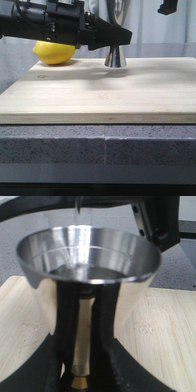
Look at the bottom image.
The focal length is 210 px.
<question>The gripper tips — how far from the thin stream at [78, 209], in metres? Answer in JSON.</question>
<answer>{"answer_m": 0.068}</answer>
